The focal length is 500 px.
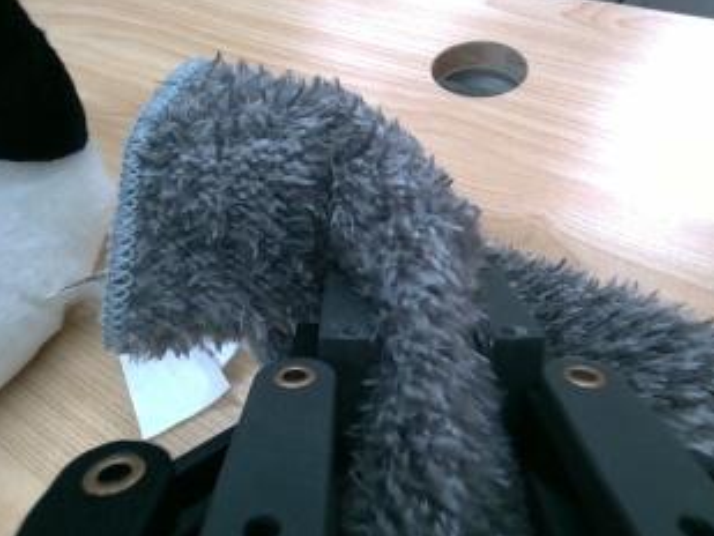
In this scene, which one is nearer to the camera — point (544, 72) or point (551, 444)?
point (551, 444)

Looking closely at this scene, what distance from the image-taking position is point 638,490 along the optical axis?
50 mm

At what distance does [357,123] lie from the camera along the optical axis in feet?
0.32

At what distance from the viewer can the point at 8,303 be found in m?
0.16

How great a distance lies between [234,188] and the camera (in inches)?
3.78

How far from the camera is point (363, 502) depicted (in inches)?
2.66

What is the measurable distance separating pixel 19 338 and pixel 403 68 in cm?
21.6

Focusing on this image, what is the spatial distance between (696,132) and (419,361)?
0.22 metres

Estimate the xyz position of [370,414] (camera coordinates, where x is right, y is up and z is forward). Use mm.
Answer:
(2, -22, 74)

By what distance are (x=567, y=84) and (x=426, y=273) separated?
0.697 feet

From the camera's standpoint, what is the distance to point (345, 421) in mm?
76

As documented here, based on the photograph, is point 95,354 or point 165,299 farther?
point 95,354

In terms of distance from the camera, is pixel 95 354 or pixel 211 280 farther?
pixel 95 354

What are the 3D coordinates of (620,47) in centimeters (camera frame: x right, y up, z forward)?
(13.9, 11.6, 25.9)

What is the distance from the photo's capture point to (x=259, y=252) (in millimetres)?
97

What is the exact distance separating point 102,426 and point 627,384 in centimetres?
16.8

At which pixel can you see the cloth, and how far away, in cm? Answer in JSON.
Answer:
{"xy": [259, 222], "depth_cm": 9.6}

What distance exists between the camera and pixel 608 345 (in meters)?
0.09
